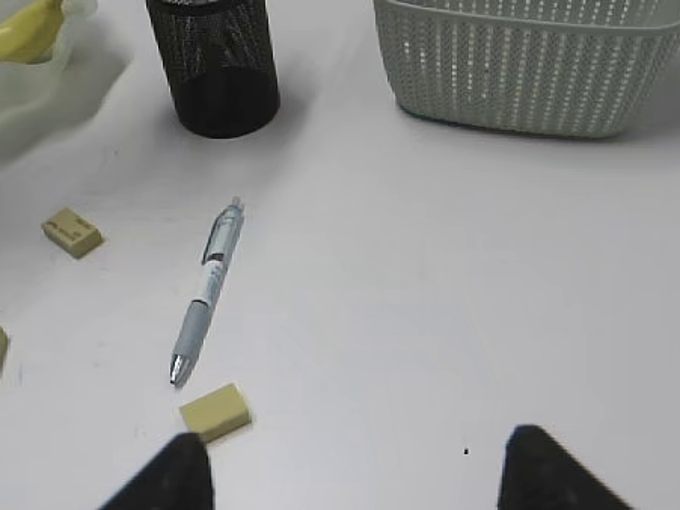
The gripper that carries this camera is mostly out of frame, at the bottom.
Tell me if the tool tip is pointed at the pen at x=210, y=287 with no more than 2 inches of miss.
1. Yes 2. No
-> 2
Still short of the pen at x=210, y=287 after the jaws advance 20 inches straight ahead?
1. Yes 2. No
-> 2
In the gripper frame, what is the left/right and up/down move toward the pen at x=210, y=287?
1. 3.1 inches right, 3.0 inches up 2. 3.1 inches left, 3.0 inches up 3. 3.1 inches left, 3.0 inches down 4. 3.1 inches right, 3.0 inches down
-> 3
